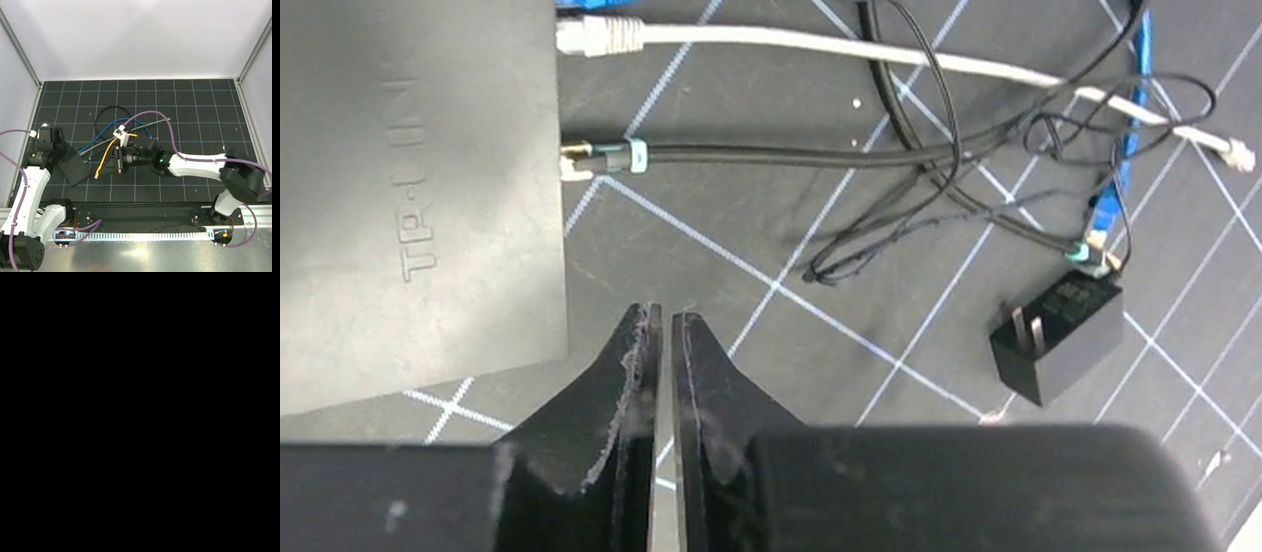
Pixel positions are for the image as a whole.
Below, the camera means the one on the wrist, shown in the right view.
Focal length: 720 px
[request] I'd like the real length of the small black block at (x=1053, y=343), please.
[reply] ~3.4 inches
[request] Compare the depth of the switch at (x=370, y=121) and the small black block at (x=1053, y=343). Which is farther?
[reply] The small black block
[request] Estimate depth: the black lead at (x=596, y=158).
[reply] ~9.8 inches
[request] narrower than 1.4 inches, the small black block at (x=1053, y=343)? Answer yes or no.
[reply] No
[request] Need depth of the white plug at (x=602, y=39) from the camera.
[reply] ~9.6 inches
